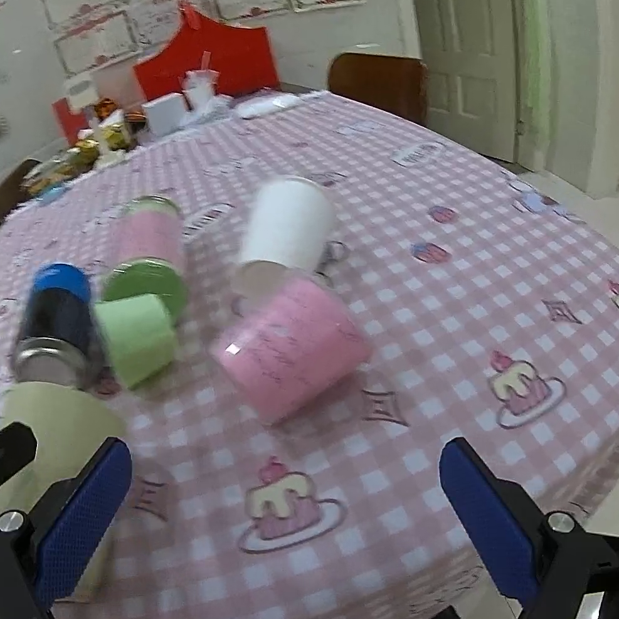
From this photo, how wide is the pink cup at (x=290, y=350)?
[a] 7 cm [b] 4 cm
a

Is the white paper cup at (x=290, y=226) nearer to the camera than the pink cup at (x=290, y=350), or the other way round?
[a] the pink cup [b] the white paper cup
a

